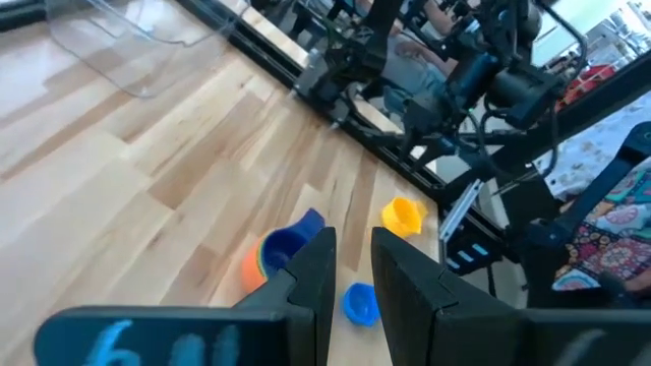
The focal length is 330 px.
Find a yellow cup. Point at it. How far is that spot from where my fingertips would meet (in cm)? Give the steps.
Where the fingertips would meet: pixel (358, 243), depth ≈ 11.0 cm
Yellow cup: pixel (405, 211), depth ≈ 61.8 cm
Forward = object depth − fingertip depth = 61.8 − 11.0 = 50.8 cm
Right of the fingertips ≈ 13.6 cm
Down from the fingertips ≈ 2.9 cm
Total distance = √(forward² + right² + down²) = √(50.8² + 13.6² + 2.9²) = 52.7 cm
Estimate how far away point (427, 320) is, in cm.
6.2
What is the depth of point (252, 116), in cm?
56.1
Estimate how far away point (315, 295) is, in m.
0.06
